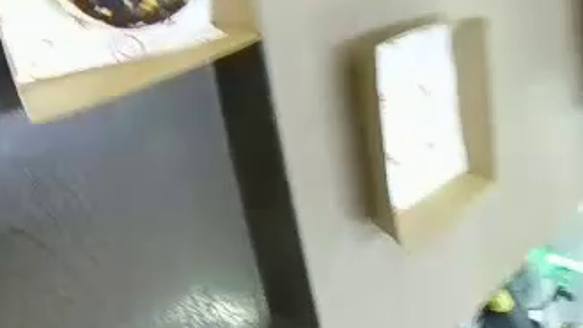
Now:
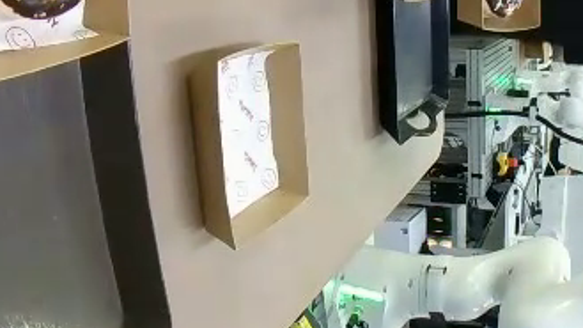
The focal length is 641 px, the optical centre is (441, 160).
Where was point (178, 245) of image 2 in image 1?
[342, 240]
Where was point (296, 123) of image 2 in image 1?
[484, 103]
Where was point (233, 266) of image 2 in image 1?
[401, 263]
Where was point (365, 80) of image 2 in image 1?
[574, 45]
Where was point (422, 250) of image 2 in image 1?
out of view
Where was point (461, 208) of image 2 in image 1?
out of view
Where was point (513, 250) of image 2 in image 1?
out of view
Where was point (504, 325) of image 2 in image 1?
out of view
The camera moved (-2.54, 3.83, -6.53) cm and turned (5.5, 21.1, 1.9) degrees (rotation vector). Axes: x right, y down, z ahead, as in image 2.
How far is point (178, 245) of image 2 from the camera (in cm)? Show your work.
In image 1: (342, 240)
Lens distortion: too large to triangulate
Depth by eye ≈ 43.6 cm
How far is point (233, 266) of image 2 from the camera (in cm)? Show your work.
In image 1: (401, 263)
Lens distortion: too large to triangulate
Depth by eye ≈ 51.0 cm
